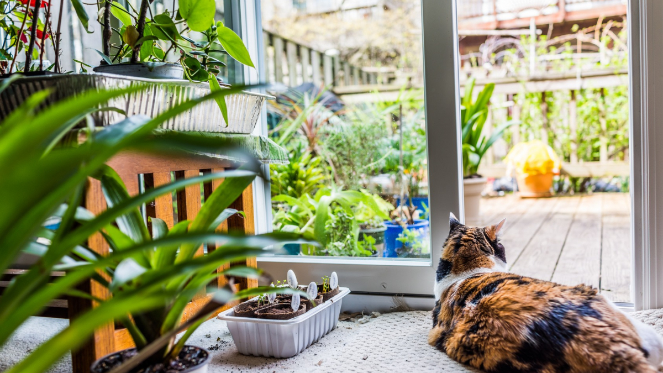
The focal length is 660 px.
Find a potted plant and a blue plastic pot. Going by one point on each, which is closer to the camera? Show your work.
Potted plant: at (475, 143), depth ≈ 366.1 cm
Blue plastic pot: at (398, 231), depth ≈ 305.0 cm
Compare the depths: 305.0 < 366.1
Closer: blue plastic pot
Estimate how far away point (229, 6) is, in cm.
309.4
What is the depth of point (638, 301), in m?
2.58
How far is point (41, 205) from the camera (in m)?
1.53
